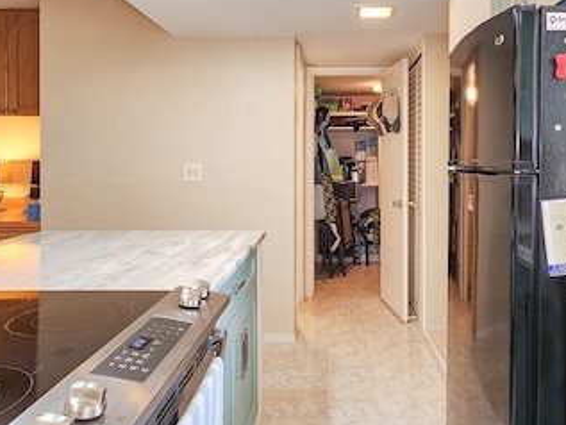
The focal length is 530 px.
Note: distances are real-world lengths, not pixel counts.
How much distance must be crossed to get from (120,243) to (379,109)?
124 inches

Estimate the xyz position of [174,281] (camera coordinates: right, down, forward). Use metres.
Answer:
(-0.30, 0.20, 1.60)

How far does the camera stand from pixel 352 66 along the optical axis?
15.7ft

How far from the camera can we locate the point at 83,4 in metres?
3.71

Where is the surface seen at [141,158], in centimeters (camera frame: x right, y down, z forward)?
(-93, -37, 379)

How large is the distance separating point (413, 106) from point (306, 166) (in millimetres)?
1126

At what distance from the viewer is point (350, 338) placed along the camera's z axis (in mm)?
3839

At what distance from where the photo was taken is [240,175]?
3753 millimetres

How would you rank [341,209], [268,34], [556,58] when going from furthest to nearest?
[341,209]
[268,34]
[556,58]

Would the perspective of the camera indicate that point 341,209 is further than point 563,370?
Yes

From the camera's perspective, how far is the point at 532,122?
148 centimetres

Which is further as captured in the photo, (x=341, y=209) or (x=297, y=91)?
(x=341, y=209)

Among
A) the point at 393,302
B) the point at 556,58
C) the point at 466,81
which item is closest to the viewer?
the point at 556,58

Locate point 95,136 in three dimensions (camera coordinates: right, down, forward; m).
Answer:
(-1.23, -0.51, 3.78)

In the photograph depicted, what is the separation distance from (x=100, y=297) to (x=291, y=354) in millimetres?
2297

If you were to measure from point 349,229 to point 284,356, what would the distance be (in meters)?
3.27

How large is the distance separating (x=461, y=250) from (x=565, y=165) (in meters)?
0.57

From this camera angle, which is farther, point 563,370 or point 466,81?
point 466,81

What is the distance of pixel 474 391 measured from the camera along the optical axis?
1841 mm

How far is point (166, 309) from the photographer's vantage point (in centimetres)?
129

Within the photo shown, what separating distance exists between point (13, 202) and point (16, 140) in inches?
19.1

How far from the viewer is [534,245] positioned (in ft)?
4.88

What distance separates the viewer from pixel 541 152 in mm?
1480
